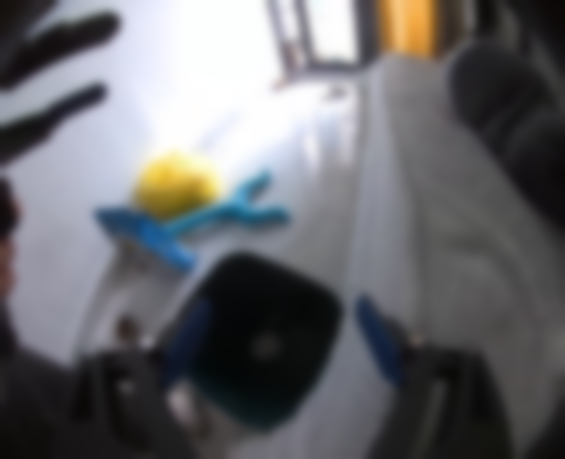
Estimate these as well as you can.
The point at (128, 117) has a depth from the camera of 60.2 centimeters.
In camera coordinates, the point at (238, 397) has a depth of 22.0 centimeters.
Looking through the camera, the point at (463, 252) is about 11.0 centimeters away.
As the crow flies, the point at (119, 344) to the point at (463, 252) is 91.9 centimeters.
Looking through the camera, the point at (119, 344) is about 55.1 centimeters away.
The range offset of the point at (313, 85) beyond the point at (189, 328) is 141.4 centimeters.
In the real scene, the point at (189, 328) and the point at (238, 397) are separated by 21.4 centimeters, point to point.
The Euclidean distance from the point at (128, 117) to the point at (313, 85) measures 149.8 centimeters.
